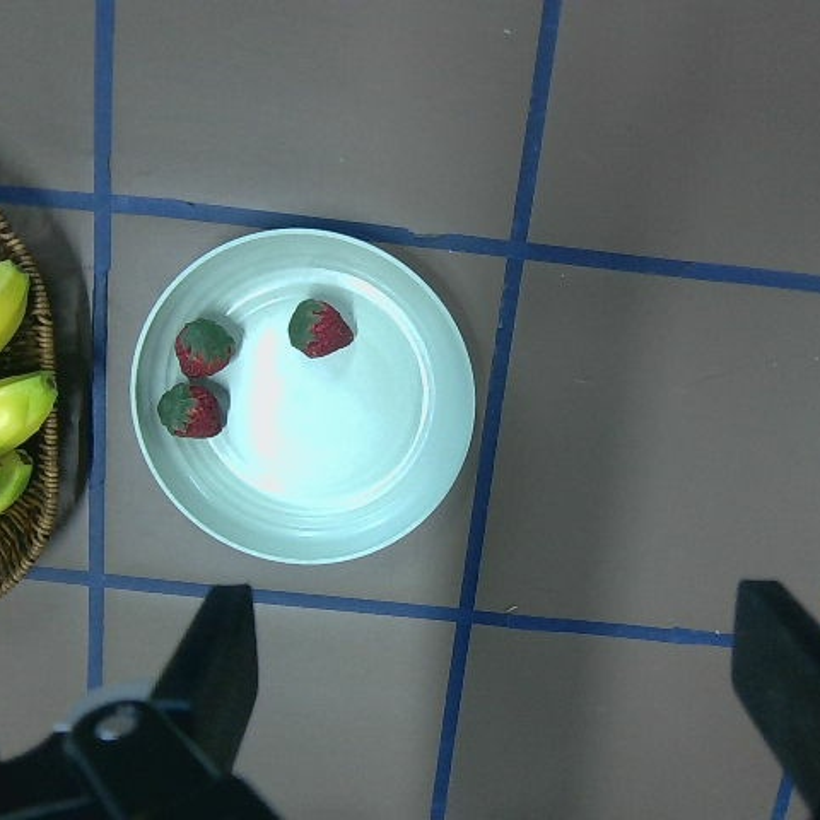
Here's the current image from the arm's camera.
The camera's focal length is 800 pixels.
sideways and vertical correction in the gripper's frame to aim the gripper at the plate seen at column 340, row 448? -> left: 7.6 centimetres; down: 5.3 centimetres
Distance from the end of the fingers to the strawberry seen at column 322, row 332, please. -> 30.5 centimetres
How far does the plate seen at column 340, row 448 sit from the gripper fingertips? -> 33.3 centimetres
